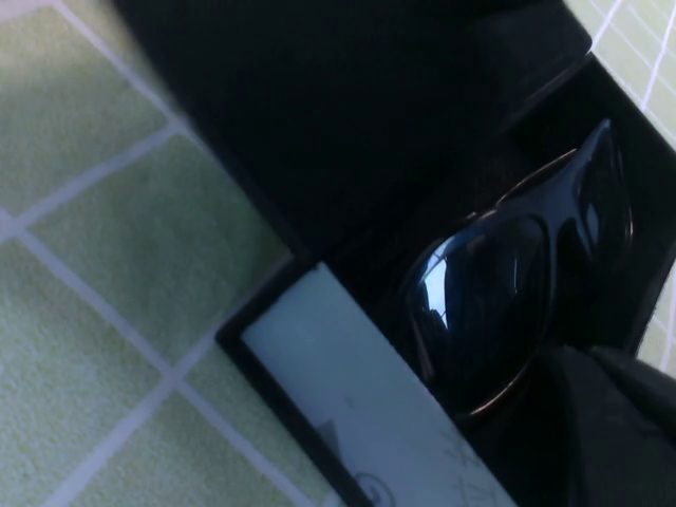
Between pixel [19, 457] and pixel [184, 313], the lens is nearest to pixel [19, 457].
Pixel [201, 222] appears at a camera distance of 13.9 centimeters.
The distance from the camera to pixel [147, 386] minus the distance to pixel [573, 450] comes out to 3.7 centimeters.
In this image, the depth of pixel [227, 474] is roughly 11.7 centimeters.
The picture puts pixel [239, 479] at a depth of 11.8 centimeters.
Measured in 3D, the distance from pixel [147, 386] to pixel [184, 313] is 1.7 centimeters.
